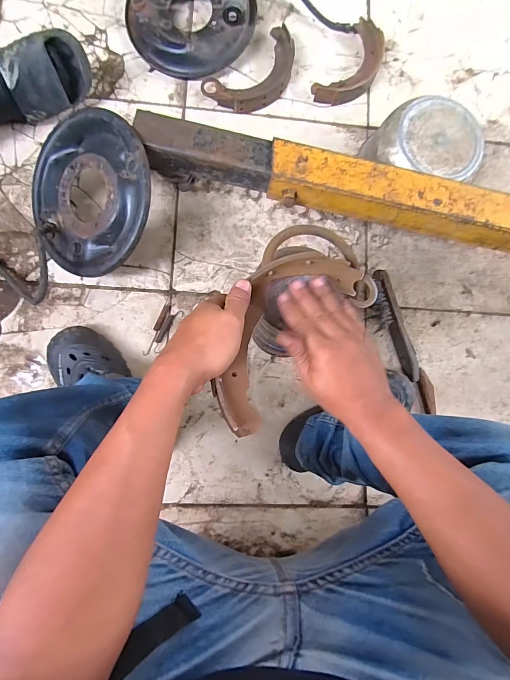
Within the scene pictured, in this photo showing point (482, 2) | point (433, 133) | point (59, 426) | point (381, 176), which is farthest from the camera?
point (482, 2)

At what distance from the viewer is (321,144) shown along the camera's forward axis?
2.521ft

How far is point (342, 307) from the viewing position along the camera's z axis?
1.256 feet

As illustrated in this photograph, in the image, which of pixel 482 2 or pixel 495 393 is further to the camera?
pixel 482 2

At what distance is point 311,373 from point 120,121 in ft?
1.670

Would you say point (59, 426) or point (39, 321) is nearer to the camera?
point (59, 426)

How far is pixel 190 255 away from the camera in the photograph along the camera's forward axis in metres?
0.714

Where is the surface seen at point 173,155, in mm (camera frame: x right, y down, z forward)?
(-132, -297, 567)

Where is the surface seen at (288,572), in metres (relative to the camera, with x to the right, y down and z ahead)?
(0.034, 0.239, 0.362)

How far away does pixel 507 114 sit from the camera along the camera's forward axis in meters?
0.813

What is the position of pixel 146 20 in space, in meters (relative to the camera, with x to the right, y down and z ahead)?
(-0.221, -0.650, 0.717)

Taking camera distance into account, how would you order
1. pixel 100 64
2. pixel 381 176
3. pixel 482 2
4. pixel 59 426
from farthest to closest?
pixel 482 2, pixel 100 64, pixel 381 176, pixel 59 426

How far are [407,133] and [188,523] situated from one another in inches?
32.53

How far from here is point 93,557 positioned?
220mm

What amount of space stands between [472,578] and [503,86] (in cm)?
102.8

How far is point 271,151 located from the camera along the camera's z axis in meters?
0.581

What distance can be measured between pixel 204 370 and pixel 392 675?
0.301 m

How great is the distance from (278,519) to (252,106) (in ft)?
2.746

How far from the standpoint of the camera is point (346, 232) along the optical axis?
2.451ft

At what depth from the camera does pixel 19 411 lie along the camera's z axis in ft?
1.195

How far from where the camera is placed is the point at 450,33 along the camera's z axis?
0.816m

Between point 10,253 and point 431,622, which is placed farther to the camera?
point 10,253

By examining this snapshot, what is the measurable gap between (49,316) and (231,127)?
21.15 inches
